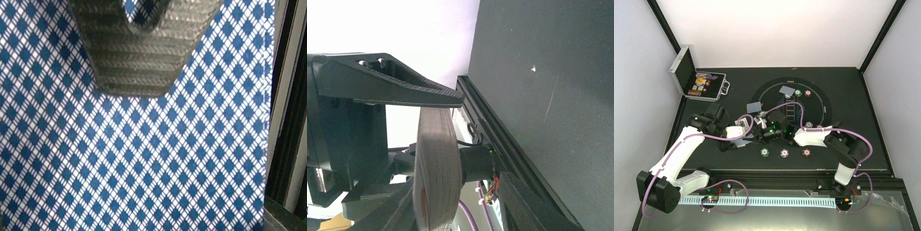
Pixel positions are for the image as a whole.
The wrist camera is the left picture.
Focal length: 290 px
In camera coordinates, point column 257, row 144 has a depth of 6.9 centimeters.
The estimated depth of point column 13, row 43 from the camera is 5.9 centimeters.
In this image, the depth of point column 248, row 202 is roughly 7.2 centimeters.
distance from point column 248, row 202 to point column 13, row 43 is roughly 6.4 centimeters
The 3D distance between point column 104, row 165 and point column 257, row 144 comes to 3.5 centimeters.
